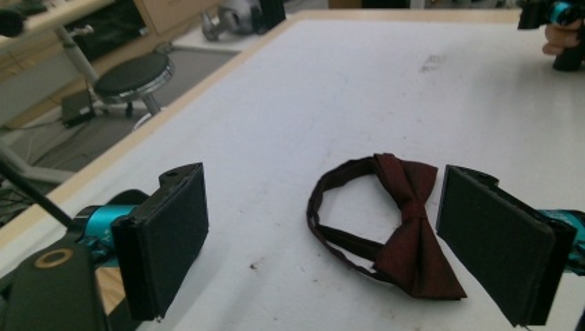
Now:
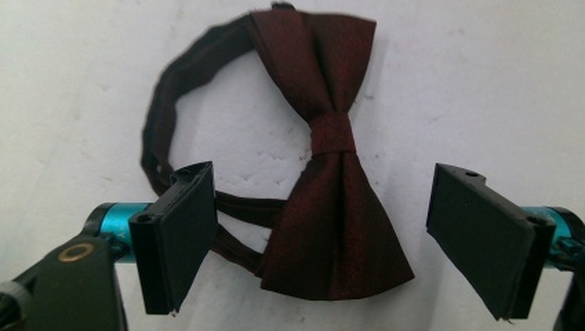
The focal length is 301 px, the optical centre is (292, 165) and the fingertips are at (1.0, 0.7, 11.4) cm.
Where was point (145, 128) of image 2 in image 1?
[310, 199]
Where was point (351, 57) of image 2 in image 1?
[425, 179]
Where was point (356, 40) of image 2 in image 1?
[427, 173]
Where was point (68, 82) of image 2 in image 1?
[262, 176]
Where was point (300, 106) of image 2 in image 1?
[398, 196]
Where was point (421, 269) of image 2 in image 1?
[472, 296]
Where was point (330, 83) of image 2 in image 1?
[414, 188]
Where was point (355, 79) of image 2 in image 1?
[427, 188]
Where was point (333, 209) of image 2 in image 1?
[415, 245]
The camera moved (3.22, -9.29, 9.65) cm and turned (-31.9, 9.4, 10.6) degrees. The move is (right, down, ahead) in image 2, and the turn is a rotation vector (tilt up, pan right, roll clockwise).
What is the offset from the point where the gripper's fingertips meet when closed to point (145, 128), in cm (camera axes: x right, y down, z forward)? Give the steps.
Match in image 1: (310, 199)
Lens distortion: small
Corrected for the turn = (310, 199) rotated by (31.9, -9.4, -10.6) degrees = (248, 23)
Parallax in y = 23 - 128 = -105 px
Pixels from centre = 23 - 165 = -142 px
Depth = (focal length * move down - pixels from centre * move ahead) / parallax = (301 * (-9.29) - (-142) * 9.65) / (-105) = (-2796.29 - (-1370.3)) / (-105) = -1425.99 / (-105) = 13.6 cm
Right of the camera = (x - centre x) * depth / focal length = (145 - 292) * 13.6 / 301 = -6.6 cm
Down from the camera = (y - centre y) * depth / focal length = (128 - 165) * 13.6 / 301 = -1.7 cm
Offset = (right, down, depth) - fingertips = (-6.6, -1.7, 13.6) - (1.0, 0.7, 11.4) = (-7.6, -2.4, 2.2) cm
Between the fingers? no
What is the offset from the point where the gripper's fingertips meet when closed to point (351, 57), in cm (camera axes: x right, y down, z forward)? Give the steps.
Match in image 1: (425, 179)
Lens distortion: small
Corrected for the turn = (425, 179) rotated by (31.9, -9.4, -10.6) degrees = (369, -23)
Parallax in y = -23 - 57 = -80 px
Pixels from centre = -23 - 165 = -188 px
Depth = (focal length * move down - pixels from centre * move ahead) / parallax = (301 * (-9.29) - (-188) * 9.65) / (-80) = (-2796.29 - (-1814.2)) / (-80) = -982.09 / (-80) = 12.3 cm
Right of the camera = (x - centre x) * depth / focal length = (351 - 292) * 12.3 / 301 = 2.4 cm
Down from the camera = (y - centre y) * depth / focal length = (57 - 165) * 12.3 / 301 = -4.4 cm
Offset = (right, down, depth) - fingertips = (2.4, -4.4, 12.3) - (1.0, 0.7, 11.4) = (1.4, -5.1, 0.9) cm
Between the fingers? no
